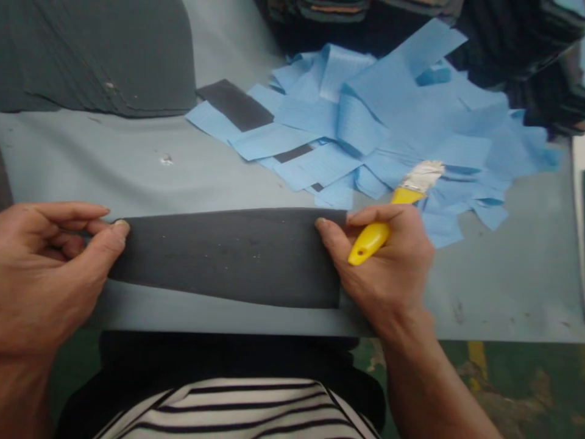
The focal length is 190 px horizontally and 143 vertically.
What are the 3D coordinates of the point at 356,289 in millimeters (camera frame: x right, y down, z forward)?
(52, 80, 179)

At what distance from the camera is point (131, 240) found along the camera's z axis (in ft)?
0.508

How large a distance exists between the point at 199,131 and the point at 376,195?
228 millimetres

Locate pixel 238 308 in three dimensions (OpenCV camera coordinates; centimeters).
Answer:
(-5.2, 11.2, 17.4)

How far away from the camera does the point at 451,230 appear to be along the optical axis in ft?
0.948

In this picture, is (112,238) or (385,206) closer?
(112,238)

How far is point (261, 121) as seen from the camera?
22.7 cm

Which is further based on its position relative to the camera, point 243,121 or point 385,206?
point 243,121

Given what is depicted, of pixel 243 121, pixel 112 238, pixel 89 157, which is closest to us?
pixel 112 238

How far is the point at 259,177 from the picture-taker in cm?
21.5

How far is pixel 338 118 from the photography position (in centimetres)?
25.3

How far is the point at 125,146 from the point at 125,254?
0.146 meters

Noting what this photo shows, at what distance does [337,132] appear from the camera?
0.820ft

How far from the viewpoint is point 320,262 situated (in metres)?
0.209

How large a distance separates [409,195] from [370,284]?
11.3 cm

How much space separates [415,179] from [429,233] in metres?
0.106

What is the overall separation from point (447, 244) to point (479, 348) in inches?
68.16

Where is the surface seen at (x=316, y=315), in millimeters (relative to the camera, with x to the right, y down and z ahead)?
(22, 128, 199)

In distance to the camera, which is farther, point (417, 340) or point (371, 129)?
point (371, 129)

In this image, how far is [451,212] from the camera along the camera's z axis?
0.944 ft

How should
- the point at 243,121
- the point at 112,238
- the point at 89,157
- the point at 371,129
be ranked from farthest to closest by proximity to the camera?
the point at 371,129, the point at 243,121, the point at 89,157, the point at 112,238

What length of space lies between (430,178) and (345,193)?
0.074 m

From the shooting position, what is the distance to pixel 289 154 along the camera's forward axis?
23.6 centimetres
